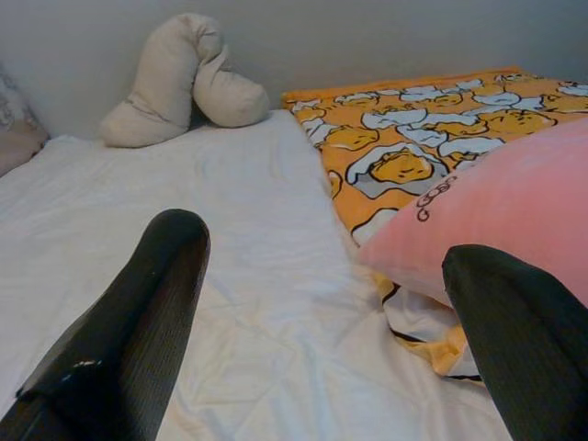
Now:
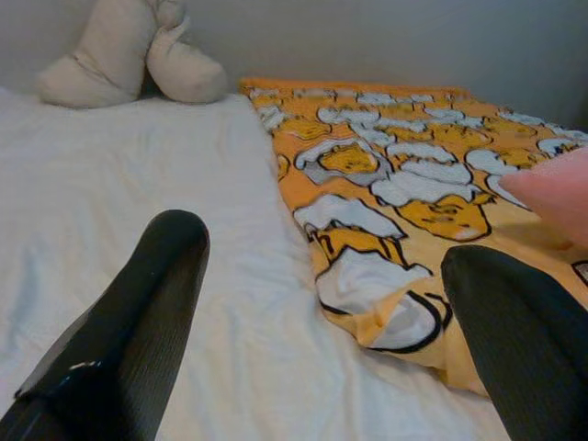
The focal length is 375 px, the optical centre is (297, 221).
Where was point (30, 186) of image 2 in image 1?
[109, 231]
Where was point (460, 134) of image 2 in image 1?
[518, 120]
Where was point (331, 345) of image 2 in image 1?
[407, 372]
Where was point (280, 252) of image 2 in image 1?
[344, 275]
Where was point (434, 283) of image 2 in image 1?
hidden
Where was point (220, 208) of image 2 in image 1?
[279, 233]
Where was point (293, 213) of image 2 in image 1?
[352, 233]
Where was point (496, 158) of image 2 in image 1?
hidden
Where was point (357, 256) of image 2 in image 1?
hidden
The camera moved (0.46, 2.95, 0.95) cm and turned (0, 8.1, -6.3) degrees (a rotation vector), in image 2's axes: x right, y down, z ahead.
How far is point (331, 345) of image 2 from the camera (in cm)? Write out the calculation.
Same point in image 1: (407, 372)
Lens distortion: small
Corrected for the turn = (407, 372) rotated by (0, -8.1, 6.3) degrees = (335, 376)
Disparity in y = 376 - 345 = 31 px
Pixels from centre = 376 - 221 = 155 px
Depth = (focal length * move down - pixels from centre * move ahead) / disparity = (375 * 2.95 - 155 * 0.95) / 31 = (1106.25 - 147.25) / 31 = 959 / 31 = 30.9 cm
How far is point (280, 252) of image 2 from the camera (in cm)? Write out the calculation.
Same point in image 1: (344, 275)
Lens distortion: small
Corrected for the turn = (344, 275) rotated by (0, -8.1, 6.3) degrees = (285, 277)
Disparity in y = 277 - 252 = 25 px
Pixels from centre = 277 - 221 = 56 px
Depth = (focal length * move down - pixels from centre * move ahead) / disparity = (375 * 2.95 - 56 * 0.95) / 25 = (1106.25 - 53.2) / 25 = 1053.05 / 25 = 42.1 cm
